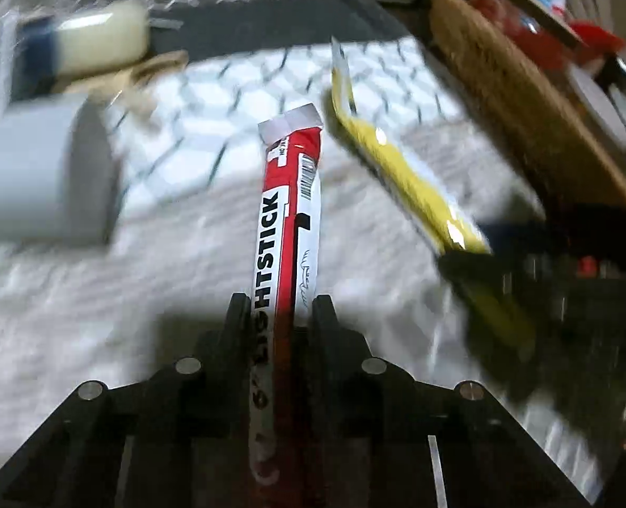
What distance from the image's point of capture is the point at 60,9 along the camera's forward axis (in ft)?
0.562

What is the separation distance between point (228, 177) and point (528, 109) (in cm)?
19.5

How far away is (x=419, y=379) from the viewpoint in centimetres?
13.6

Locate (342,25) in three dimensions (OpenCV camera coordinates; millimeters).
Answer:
(31, -199, 234)

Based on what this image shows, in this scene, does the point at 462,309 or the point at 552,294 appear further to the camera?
the point at 462,309

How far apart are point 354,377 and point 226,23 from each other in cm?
25.3

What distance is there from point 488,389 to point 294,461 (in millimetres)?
106

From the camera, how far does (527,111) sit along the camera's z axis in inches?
6.63

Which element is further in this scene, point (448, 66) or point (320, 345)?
point (448, 66)

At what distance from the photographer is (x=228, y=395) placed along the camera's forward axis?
0.073m

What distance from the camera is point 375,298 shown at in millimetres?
145

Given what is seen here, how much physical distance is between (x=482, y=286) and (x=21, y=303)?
0.700 feet

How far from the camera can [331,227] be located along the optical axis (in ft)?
0.502

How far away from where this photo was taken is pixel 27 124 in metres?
0.075

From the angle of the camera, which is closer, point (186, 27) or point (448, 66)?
point (186, 27)

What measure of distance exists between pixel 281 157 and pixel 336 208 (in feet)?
0.124

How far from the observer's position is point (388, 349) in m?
0.137

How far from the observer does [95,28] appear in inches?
4.41

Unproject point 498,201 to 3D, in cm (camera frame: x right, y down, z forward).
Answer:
(12.6, -3.2, 19.3)

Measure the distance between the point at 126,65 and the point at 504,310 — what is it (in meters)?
0.241

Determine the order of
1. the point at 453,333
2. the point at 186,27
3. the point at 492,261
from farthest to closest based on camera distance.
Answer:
1. the point at 186,27
2. the point at 453,333
3. the point at 492,261

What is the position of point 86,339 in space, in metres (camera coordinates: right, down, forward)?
(-0.090, 0.037, 0.105)

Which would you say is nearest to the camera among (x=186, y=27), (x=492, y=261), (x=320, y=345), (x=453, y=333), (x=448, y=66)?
(x=320, y=345)
